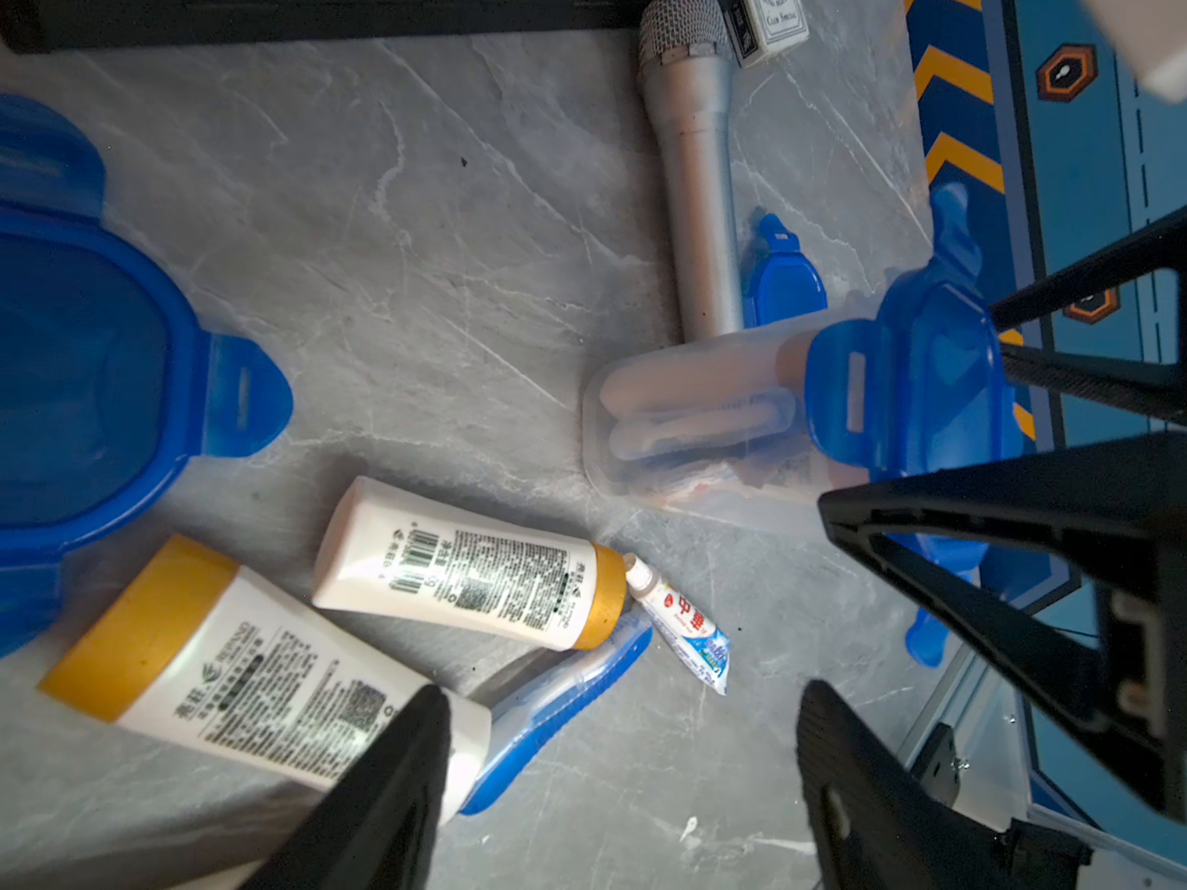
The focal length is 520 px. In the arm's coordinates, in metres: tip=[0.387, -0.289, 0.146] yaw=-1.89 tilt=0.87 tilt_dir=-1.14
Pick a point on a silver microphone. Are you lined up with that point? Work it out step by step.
Silver microphone: at (694, 173)
Spot straight below the gripper: (425, 599)
Gap right in the image ~ 0.124 m
Gap up in the image ~ 0.174 m
Image right, in the arm's axes = (cos(yaw), sin(yaw)) = (cos(-1.89), sin(-1.89)) = (-0.314, -0.949)
Image up, in the arm's axes = (-sin(yaw), cos(yaw)) = (0.949, -0.314)
Move = gap right * image right + gap up * image up = 0.124 * (-0.314, -0.949) + 0.174 * (0.949, -0.314) = (0.126, -0.172) m
Target = tip + move = (0.387, -0.289) + (0.126, -0.172) = (0.513, -0.461) m
Length of the move = sqrt(0.126**2 + (-0.172)**2) = 0.213 m
Lined up (within 0.02 m)? 0.213 >= 0.02, so no
